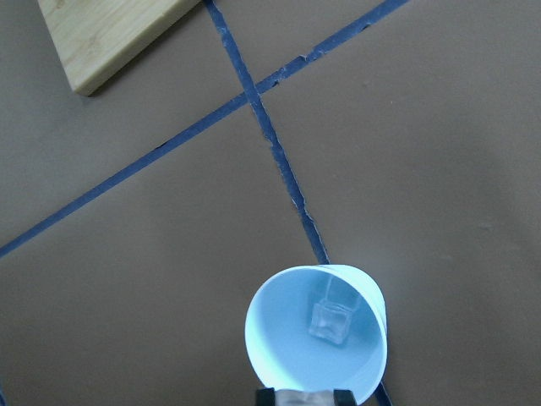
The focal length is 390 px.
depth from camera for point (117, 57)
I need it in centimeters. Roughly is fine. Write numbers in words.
Thirty-five centimetres.

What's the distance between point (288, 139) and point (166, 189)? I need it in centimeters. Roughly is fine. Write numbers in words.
Twelve centimetres.

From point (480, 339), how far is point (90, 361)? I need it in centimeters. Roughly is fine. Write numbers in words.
Thirty-four centimetres.

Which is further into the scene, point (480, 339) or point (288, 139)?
Point (288, 139).

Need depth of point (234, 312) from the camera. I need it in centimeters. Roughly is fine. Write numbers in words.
Thirty-two centimetres.

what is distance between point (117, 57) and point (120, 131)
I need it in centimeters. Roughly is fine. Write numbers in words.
Seven centimetres.

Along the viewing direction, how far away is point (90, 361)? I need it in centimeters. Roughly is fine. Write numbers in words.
Thirty-eight centimetres.

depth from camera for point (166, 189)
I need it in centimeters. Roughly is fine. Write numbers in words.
Thirty-five centimetres.

